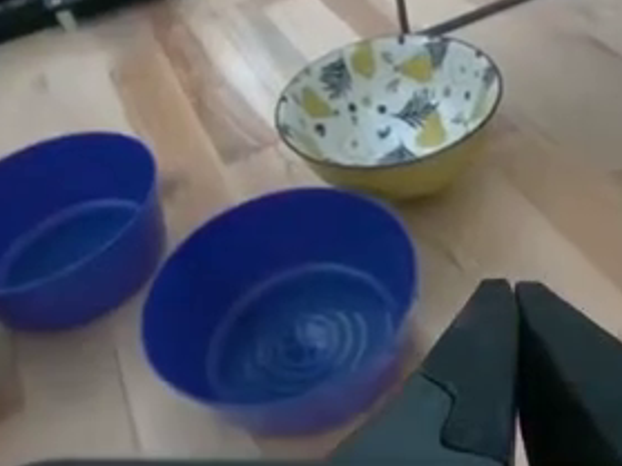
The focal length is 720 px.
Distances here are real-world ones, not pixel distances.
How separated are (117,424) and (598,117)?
305 mm

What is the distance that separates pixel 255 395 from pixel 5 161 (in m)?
0.209

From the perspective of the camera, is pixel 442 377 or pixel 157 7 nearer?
pixel 442 377

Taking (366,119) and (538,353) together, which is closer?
(538,353)

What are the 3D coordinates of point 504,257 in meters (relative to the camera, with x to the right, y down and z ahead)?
(0.097, 0.013, 0.355)

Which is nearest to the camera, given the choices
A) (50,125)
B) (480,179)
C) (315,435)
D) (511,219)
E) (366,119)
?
(315,435)

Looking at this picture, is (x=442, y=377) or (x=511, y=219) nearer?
(x=442, y=377)

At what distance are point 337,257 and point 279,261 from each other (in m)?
0.029

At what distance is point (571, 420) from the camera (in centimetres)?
7.1

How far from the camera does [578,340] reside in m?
0.081

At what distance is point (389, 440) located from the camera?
0.205 ft

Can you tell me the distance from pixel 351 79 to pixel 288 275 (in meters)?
0.127

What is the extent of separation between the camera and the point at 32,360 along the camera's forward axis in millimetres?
389

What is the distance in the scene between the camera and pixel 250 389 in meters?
0.339

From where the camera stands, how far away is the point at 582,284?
33.1 centimetres

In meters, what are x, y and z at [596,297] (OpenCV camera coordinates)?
(0.133, 0.031, 0.324)

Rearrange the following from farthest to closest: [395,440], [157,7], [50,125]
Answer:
1. [157,7]
2. [50,125]
3. [395,440]

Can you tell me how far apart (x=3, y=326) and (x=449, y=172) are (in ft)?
0.801

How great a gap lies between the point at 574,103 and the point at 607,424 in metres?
0.401

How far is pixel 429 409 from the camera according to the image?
67 mm

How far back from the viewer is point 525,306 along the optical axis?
0.093 m

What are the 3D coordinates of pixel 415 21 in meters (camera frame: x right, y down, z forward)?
(0.080, -0.162, 0.543)

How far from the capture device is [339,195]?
0.351 metres
